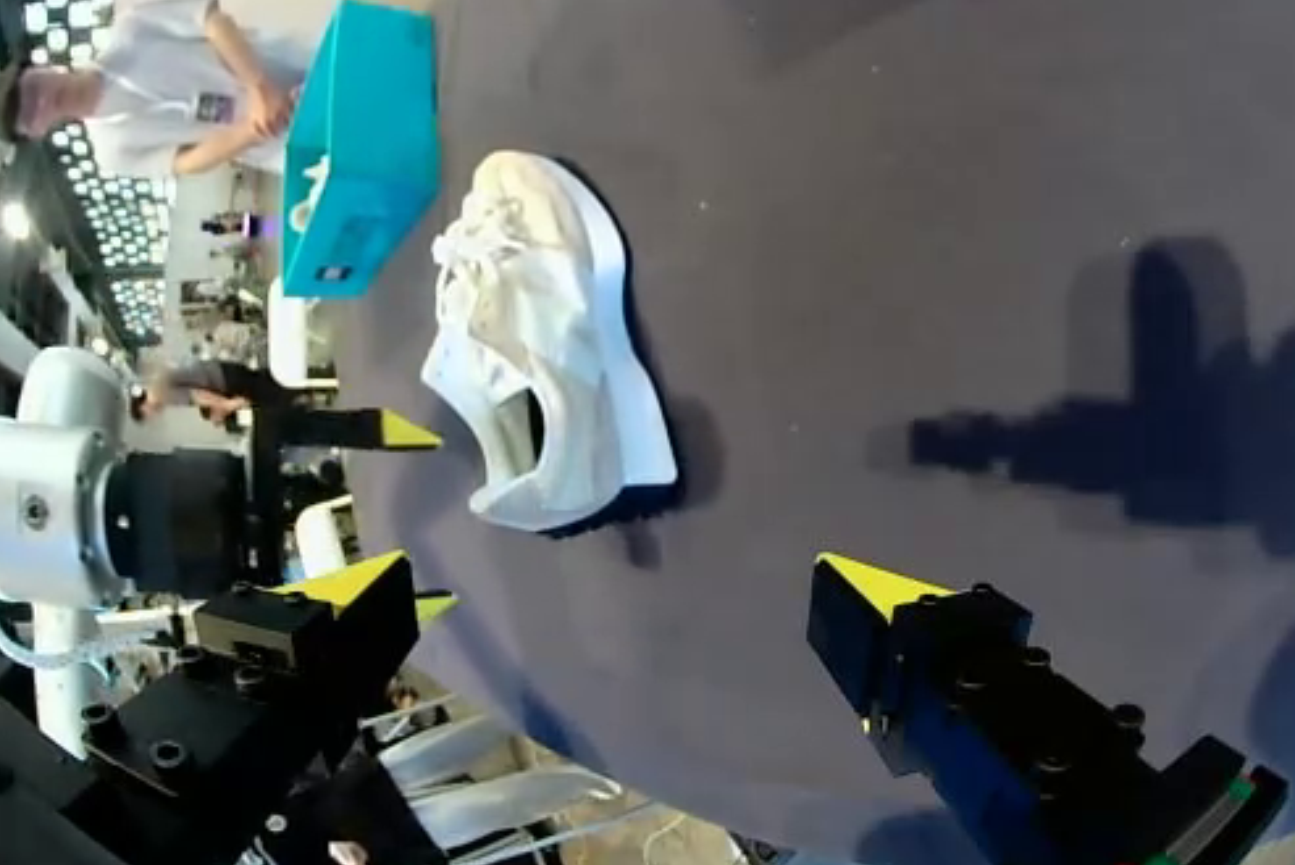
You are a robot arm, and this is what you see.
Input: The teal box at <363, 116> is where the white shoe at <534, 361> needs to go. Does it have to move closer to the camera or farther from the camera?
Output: Farther
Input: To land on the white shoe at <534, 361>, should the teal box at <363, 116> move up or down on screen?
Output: Down
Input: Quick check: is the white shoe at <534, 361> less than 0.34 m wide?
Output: Yes
